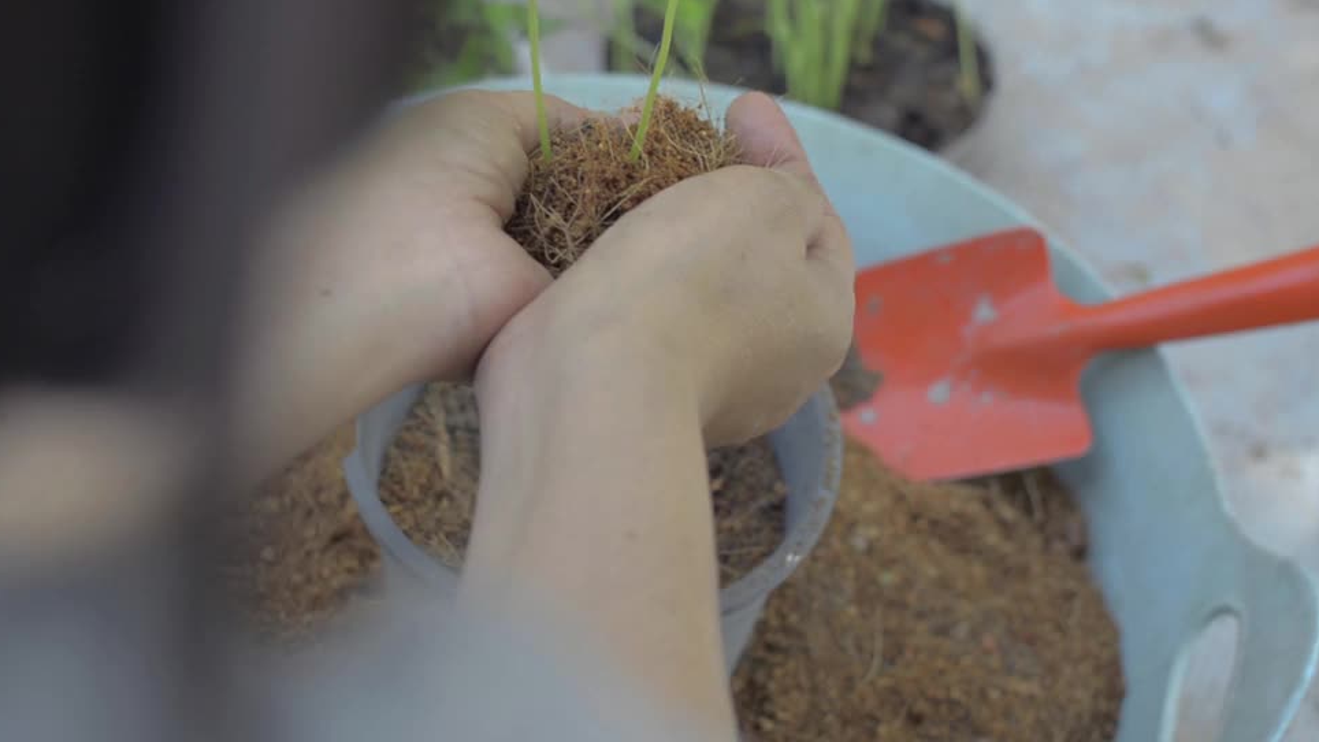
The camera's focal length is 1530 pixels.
farther from viewpoint pixel (75, 108) vs the blue plastic object near (1126, 460): The blue plastic object near (1126, 460)
farther from viewpoint pixel (545, 555) vs pixel (1243, 189): Pixel (1243, 189)
depth reading for pixel (43, 69): 224 mm
3D distance between pixel (545, 555) and the blue plastic object near (1126, 460): 373 mm
measured distance pixel (75, 108) to pixel (43, 69): 7 mm
